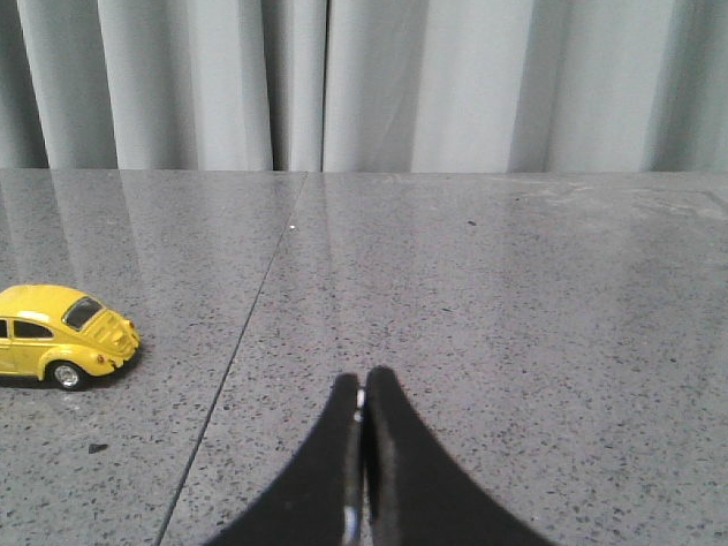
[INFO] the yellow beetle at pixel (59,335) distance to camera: 27.7 cm
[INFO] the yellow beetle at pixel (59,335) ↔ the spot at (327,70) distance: 45.6 cm
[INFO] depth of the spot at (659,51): 62.0 cm
